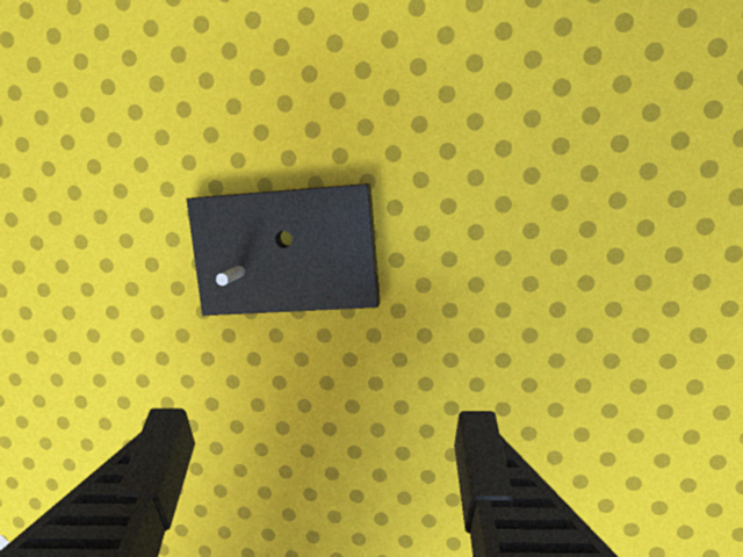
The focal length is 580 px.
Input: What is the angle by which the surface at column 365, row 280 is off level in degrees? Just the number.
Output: 0
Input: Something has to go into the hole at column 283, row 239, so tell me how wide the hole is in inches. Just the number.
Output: 0.3
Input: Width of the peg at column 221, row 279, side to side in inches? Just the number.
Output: 0.2
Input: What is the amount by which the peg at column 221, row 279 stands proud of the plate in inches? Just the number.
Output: 0.8
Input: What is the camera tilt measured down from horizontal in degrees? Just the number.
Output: 77
